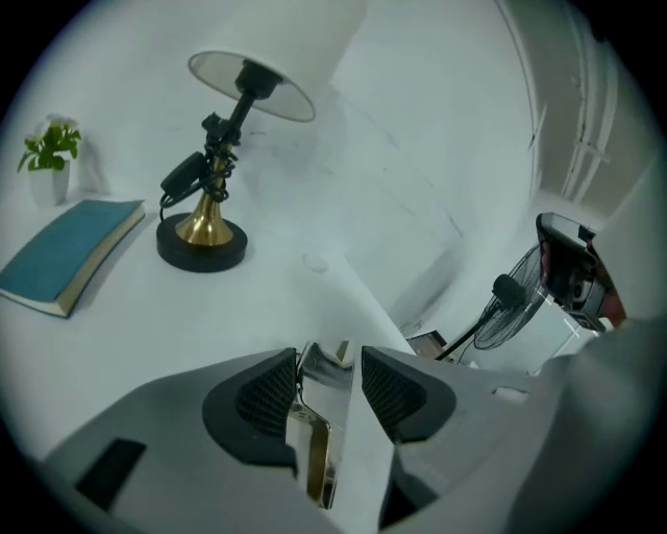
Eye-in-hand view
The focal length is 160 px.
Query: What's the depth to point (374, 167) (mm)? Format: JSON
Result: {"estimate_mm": 324}
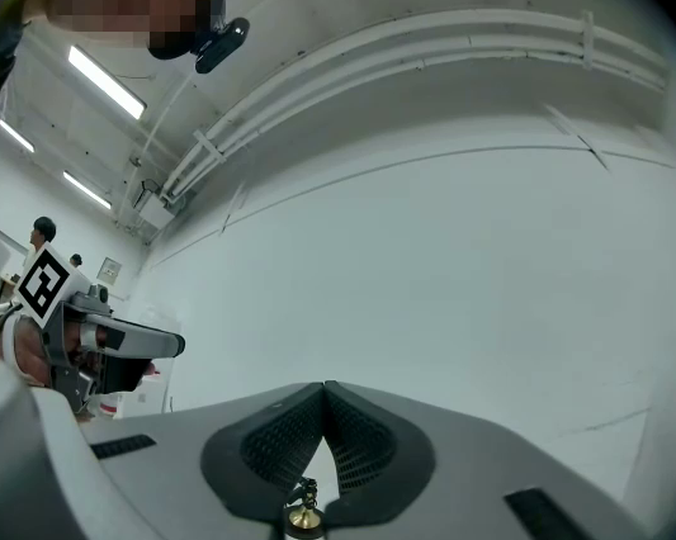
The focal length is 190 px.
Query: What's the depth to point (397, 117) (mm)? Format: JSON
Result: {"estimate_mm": 1329}
